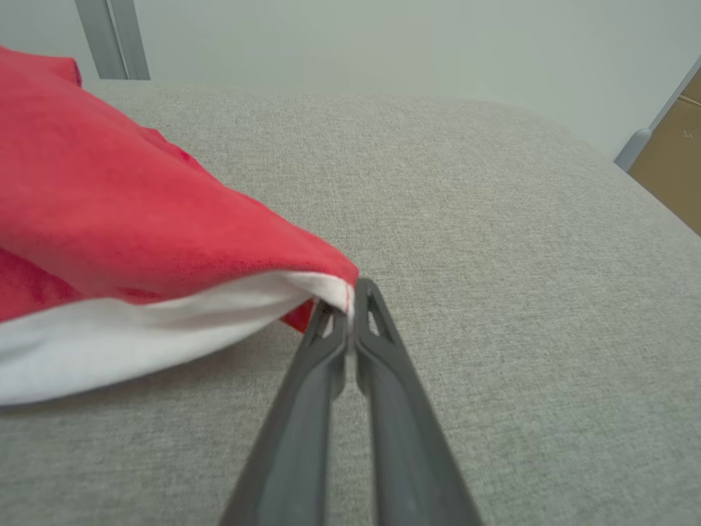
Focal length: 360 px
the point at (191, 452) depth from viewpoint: 0.11m
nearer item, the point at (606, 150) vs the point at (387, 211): the point at (387, 211)
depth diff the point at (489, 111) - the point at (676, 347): 0.19m
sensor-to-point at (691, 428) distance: 0.14m
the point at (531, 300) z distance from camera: 0.18m
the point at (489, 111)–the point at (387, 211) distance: 0.23m
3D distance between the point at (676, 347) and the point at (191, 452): 0.22m
